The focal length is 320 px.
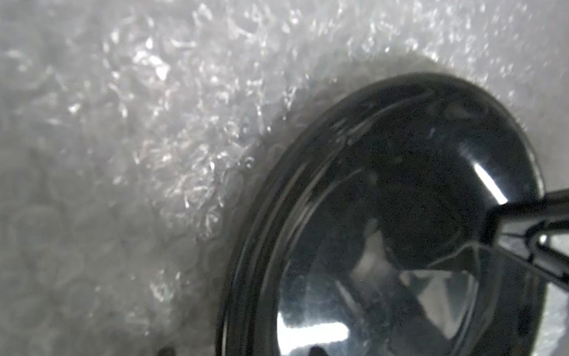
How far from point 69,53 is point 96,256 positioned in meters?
0.05

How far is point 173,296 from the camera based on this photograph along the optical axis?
91 mm

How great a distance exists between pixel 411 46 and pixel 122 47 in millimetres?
112

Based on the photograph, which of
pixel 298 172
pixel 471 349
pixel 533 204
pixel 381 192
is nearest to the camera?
pixel 298 172

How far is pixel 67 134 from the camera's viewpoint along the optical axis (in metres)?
0.07

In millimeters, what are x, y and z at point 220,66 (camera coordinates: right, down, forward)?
(-19, -30, 90)

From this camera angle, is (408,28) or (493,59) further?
(493,59)

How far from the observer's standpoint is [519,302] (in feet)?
0.57

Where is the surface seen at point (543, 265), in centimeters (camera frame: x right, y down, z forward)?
(10.0, 3.3, 14.5)

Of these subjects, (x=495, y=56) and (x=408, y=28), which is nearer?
(x=408, y=28)

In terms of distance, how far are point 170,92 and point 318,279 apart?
2.88 inches

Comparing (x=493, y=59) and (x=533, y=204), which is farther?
(x=493, y=59)

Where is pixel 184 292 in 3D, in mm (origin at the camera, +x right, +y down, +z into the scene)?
(-31, 33, 93)

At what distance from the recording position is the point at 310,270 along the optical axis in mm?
108

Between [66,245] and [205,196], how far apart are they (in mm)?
39

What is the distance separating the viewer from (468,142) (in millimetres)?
139

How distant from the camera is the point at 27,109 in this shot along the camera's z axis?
6.4 centimetres

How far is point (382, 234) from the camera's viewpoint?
4.93 inches

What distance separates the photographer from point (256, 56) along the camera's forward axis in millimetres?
97

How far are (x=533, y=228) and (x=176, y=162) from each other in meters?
0.14

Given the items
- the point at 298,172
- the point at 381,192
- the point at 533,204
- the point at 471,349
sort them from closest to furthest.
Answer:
the point at 298,172 → the point at 381,192 → the point at 533,204 → the point at 471,349

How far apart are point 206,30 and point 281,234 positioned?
5.7 centimetres

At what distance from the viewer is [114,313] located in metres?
0.08
